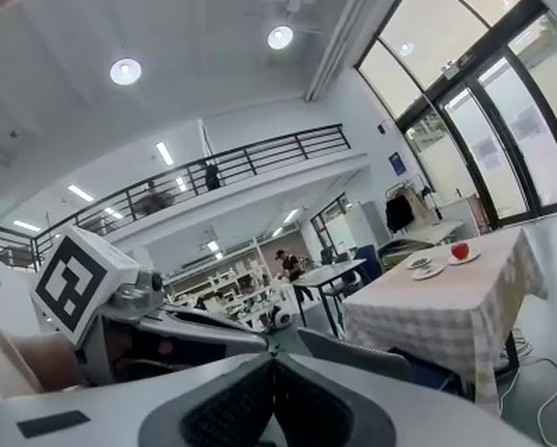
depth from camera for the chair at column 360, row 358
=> Looks like 1.6 ft.
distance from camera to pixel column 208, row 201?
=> It's 12.3 ft away.
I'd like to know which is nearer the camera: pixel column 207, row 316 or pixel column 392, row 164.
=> Pixel column 207, row 316 sits closer.
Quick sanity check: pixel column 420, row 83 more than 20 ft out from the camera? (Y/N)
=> N.
